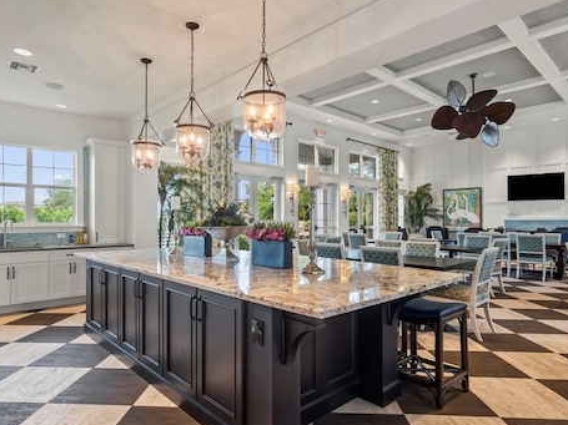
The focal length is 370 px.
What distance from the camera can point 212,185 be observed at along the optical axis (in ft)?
23.6

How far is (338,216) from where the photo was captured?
34.2 ft

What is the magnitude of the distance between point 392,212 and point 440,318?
9660 mm

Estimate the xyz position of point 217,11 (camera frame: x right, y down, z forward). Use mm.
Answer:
(-571, -1711, 3192)

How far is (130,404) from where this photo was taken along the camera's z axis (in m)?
2.51

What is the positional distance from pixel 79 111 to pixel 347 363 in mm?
5636

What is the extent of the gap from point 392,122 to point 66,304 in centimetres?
870

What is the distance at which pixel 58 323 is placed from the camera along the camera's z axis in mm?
4477

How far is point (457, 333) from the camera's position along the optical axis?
421 centimetres

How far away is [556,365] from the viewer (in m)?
3.28

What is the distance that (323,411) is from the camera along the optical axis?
2.38 m

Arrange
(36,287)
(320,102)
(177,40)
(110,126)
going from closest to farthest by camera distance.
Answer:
(177,40) → (36,287) → (110,126) → (320,102)

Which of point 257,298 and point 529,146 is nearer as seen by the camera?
point 257,298

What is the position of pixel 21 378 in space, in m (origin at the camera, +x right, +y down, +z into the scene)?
(-2.12, 1.34, 2.88)

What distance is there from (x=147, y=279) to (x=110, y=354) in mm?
1165

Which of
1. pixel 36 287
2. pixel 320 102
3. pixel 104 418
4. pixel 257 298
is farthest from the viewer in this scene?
pixel 320 102

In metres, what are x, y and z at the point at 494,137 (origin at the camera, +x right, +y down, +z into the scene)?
(3.47, -1.23, 6.37)

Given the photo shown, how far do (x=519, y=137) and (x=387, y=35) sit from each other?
9.97 metres

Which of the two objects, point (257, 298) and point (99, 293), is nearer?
point (257, 298)

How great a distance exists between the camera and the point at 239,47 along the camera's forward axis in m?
3.83

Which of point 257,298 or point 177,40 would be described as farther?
point 177,40

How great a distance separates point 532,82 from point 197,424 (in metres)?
7.92

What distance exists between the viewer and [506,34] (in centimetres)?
519
